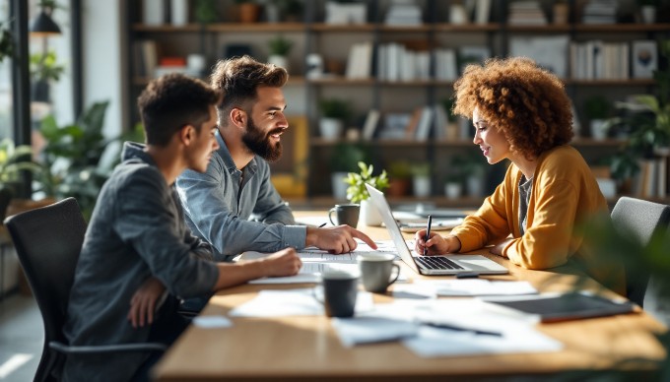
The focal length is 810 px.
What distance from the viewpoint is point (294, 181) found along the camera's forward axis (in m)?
6.02

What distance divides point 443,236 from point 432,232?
0.04 metres

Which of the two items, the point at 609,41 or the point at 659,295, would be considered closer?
the point at 659,295

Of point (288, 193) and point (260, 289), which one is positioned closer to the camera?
point (260, 289)

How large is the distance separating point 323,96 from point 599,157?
2143mm

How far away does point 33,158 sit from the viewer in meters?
4.98

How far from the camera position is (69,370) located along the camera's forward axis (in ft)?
5.63

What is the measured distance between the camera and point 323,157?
6.25m

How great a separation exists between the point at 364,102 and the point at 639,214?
13.0 ft

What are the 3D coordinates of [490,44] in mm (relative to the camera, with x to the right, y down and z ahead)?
(1166, -1100, 6121)

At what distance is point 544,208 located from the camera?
212 cm

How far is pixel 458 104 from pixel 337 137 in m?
3.50

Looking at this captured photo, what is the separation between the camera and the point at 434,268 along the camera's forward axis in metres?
2.03

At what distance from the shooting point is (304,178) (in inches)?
238

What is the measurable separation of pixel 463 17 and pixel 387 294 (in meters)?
4.49

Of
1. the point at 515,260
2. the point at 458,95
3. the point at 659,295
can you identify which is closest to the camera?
the point at 659,295

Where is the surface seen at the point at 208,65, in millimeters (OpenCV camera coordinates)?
(-955, -947, 6141)

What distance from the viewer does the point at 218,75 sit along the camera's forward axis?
8.82 ft

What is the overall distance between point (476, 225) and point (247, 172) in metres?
0.78

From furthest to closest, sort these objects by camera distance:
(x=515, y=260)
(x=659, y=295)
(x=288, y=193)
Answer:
(x=288, y=193)
(x=515, y=260)
(x=659, y=295)

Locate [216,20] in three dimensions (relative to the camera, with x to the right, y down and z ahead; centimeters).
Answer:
(-87, -125, 596)

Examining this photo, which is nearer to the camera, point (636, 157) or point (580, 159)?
point (580, 159)

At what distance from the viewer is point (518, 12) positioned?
5.86 meters
